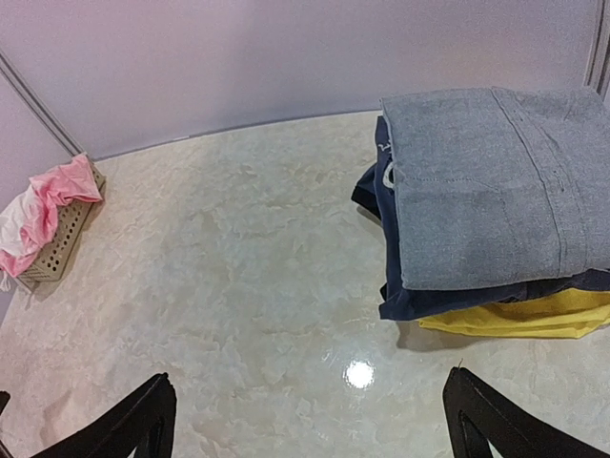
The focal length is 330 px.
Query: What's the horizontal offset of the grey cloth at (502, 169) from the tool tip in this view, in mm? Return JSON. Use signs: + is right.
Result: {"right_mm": 152}
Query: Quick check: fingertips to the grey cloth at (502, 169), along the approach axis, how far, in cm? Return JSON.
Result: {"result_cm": 15.4}
